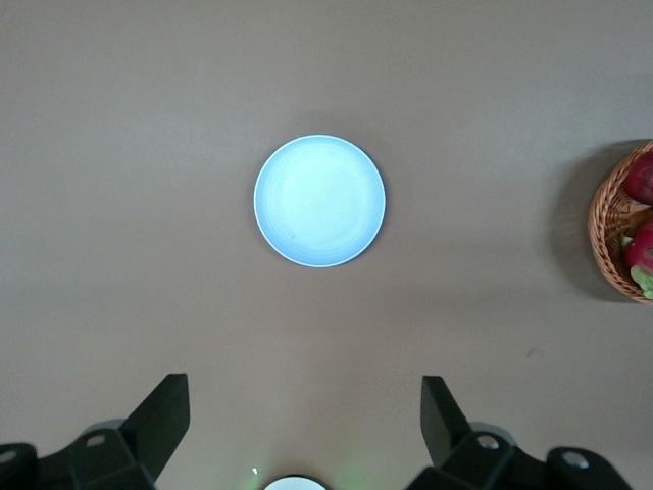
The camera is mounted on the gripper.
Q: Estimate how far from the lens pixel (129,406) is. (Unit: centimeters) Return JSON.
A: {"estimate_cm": 69.4}
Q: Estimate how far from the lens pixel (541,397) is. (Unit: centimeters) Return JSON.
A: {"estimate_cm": 66.2}
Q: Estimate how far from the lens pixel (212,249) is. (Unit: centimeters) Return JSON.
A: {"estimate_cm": 64.0}
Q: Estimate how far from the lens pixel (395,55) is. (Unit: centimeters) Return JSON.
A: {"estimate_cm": 58.0}
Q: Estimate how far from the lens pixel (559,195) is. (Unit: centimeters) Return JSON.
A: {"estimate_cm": 60.5}
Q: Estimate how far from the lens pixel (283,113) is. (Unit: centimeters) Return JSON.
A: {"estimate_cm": 60.0}
